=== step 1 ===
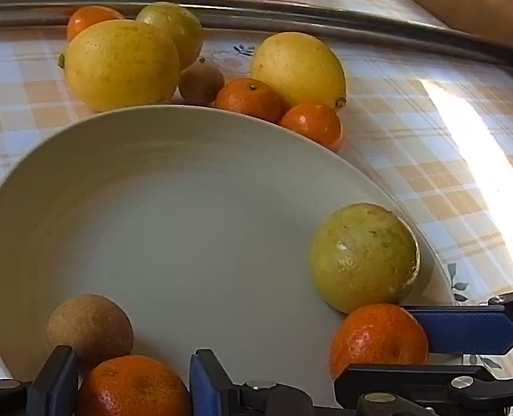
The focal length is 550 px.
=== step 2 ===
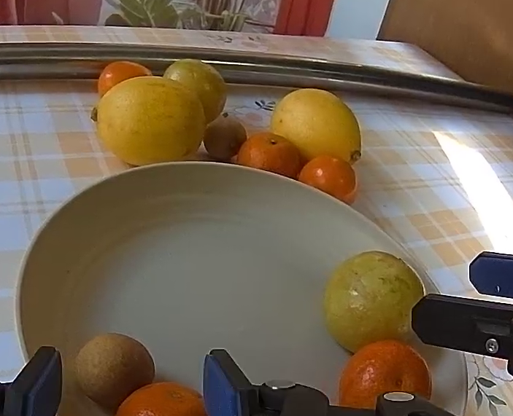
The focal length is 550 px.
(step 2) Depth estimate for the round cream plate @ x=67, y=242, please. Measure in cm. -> 22.5 centimeters
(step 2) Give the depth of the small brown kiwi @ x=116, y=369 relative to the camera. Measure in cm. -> 17.6 centimeters
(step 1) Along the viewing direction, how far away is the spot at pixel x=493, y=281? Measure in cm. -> 29.6 centimeters
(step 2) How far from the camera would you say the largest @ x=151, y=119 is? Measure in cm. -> 28.9 centimeters
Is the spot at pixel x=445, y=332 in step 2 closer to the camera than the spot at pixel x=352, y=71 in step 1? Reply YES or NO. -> YES
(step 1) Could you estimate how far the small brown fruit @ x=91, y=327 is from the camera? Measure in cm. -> 15.8 centimeters
